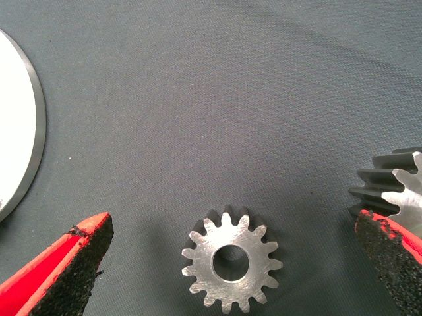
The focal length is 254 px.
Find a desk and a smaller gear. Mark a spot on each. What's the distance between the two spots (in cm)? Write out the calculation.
Desk: at (198, 99), depth ~ 13.7 cm
Smaller gear: at (205, 264), depth ~ 10.8 cm
Offset across the image ~ 7.7 cm
Depth offset = 13.7 - 10.8 = 2.9 cm
Straight-line distance = sqrt(offset across the image**2 + depth offset**2) = sqrt(7.7**2 + 2.9**2) = 8.2 cm
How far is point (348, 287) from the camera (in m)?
0.13
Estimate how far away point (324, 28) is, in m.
0.13
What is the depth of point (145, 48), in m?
0.14
